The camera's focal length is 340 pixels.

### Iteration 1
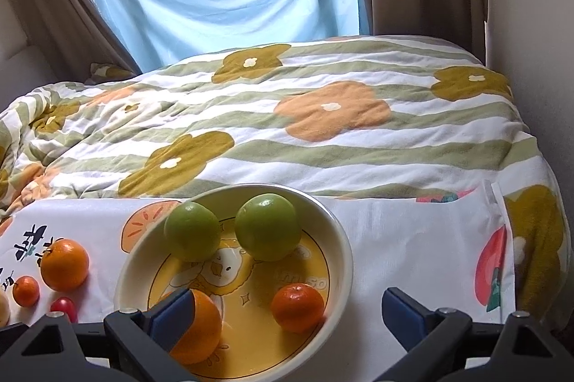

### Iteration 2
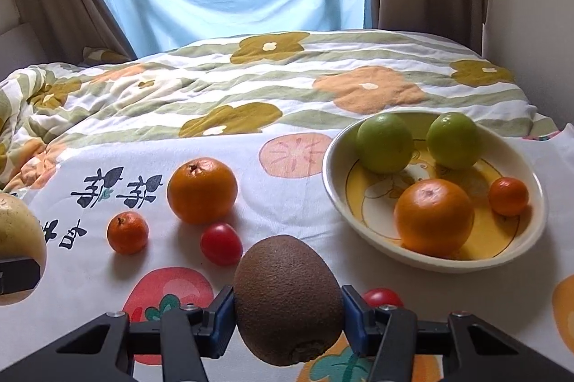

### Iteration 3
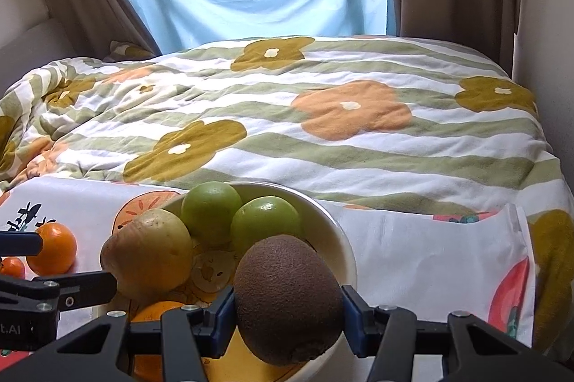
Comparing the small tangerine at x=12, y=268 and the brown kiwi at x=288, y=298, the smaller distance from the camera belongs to the brown kiwi.

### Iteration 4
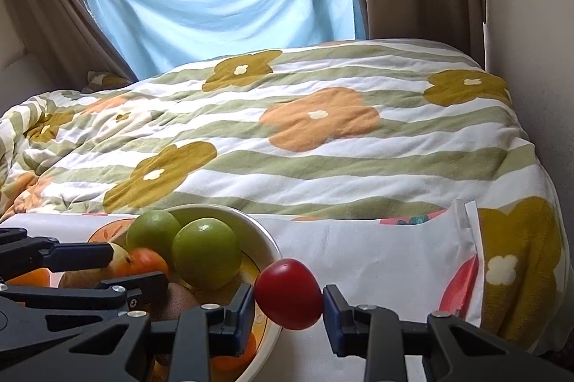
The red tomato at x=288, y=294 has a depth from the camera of 135mm.
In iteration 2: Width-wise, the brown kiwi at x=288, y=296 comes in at 41mm.
